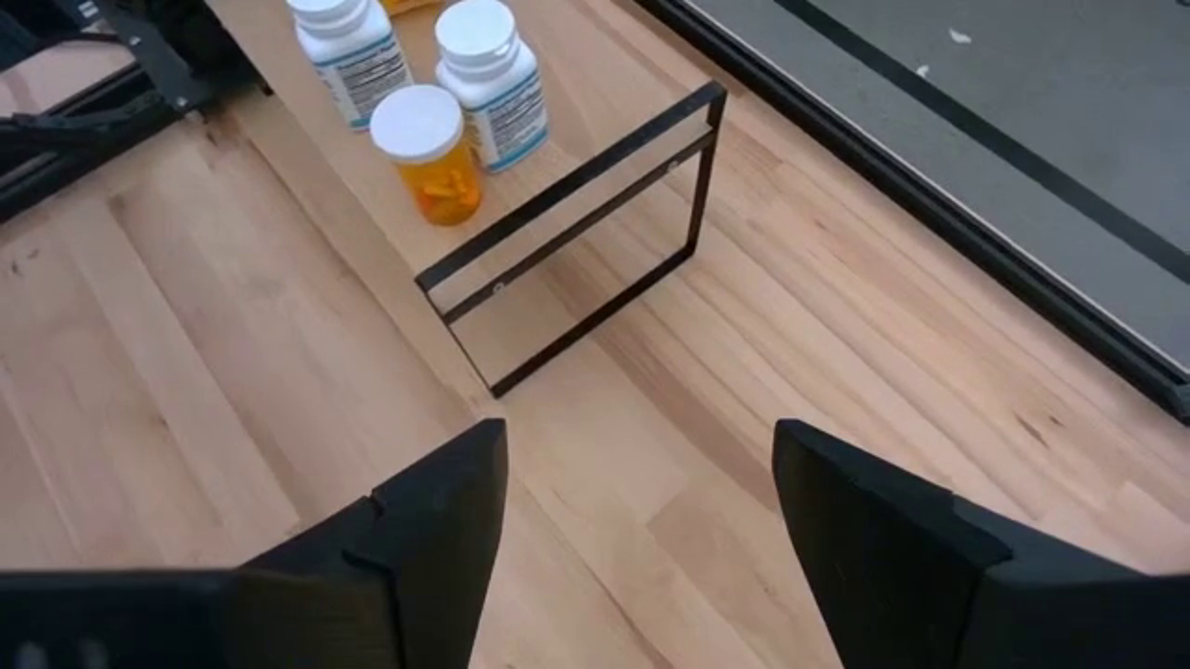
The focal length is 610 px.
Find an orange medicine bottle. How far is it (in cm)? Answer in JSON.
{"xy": [419, 112], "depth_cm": 29.9}
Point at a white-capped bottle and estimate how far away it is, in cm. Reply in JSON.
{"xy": [486, 71], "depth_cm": 29.6}
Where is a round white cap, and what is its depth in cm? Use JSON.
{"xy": [486, 34], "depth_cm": 29.2}
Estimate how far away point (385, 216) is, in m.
0.35
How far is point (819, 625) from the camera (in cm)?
39.5
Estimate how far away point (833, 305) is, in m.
0.48
